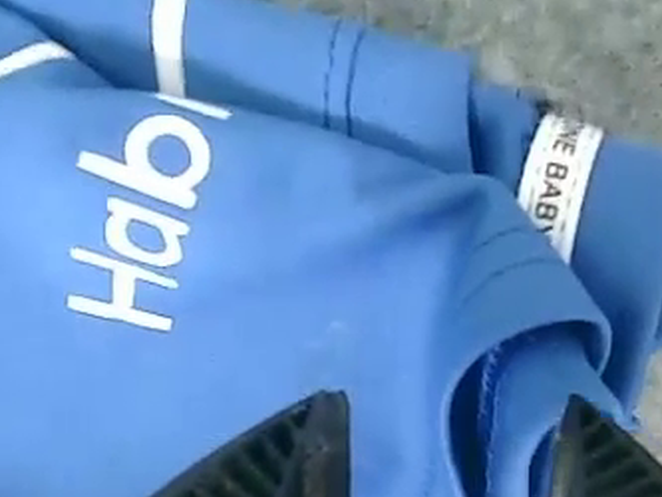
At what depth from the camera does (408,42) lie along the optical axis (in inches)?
6.23

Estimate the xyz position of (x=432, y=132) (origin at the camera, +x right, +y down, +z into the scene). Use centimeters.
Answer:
(1.8, -2.0, 15.5)

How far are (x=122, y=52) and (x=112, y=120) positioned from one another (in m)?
0.018

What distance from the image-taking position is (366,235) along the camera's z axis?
0.150 metres

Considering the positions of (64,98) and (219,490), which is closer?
(219,490)

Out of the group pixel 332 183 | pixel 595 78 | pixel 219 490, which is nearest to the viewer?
pixel 219 490

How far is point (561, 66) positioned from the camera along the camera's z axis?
170mm

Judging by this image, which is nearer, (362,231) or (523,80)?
(362,231)

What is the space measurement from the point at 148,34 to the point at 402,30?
4.6 cm

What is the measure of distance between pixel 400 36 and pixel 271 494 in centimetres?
9.6

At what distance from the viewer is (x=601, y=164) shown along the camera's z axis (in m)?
0.160

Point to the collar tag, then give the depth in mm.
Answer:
(563,177), 161 mm

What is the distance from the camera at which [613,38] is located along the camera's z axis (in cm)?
16.7

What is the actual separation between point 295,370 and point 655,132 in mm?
83

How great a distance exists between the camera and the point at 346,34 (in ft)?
0.517

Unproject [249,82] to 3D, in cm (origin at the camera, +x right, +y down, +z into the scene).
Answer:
(-1.4, -2.9, 16.2)

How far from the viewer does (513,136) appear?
0.163 m

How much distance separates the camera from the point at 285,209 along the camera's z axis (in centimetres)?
15.1
